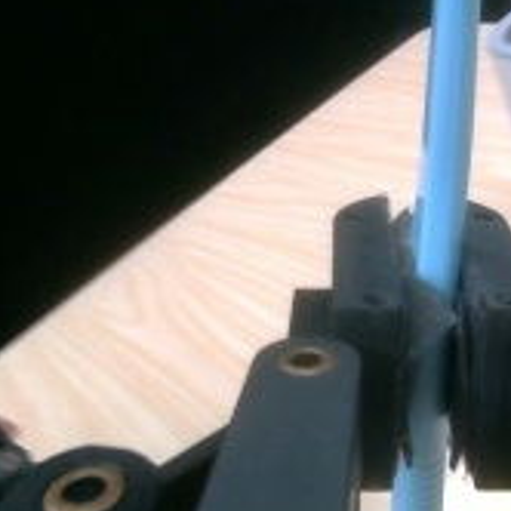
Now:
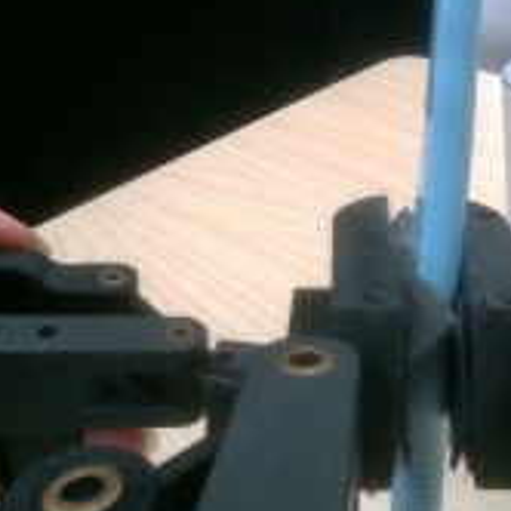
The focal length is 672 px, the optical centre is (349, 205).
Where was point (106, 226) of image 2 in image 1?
[169, 256]
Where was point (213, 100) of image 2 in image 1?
[268, 106]
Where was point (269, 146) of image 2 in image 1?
[310, 147]
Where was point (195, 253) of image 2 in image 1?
[250, 269]
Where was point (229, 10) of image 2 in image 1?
[265, 16]
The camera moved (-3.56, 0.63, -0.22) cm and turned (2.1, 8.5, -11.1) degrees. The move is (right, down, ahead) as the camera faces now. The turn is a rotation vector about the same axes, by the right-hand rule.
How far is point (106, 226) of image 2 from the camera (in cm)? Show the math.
Match in image 1: (169, 256)
Lens distortion: small
With the camera's turn undone = (169, 256) rotated by (-2.1, -8.5, 11.1) degrees = (47, 236)
Shift in x = 47 − 106 = -59 px
Pixels from centre = 47 − 349 = -302 px
Depth = (focal length × move right − pixels from centre × move ahead) / shift = (672 × (-3.56) − (-302) × (-0.22)) / (-59) = (-2392.32 − 66.44) / (-59) = -2458.76 / (-59) = 41.7 cm
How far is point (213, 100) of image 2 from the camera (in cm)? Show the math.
Match in image 1: (268, 106)
Lens distortion: small
With the camera's turn undone = (268, 106) rotated by (-2.1, -8.5, 11.1) degrees = (185, 105)
Shift in x = 185 − 213 = -28 px
Pixels from centre = 185 − 349 = -164 px
Depth = (focal length × move right − pixels from centre × move ahead) / shift = (672 × (-3.56) − (-164) × (-0.22)) / (-28) = (-2392.32 − 36.08) / (-28) = -2428.4 / (-28) = 86.7 cm
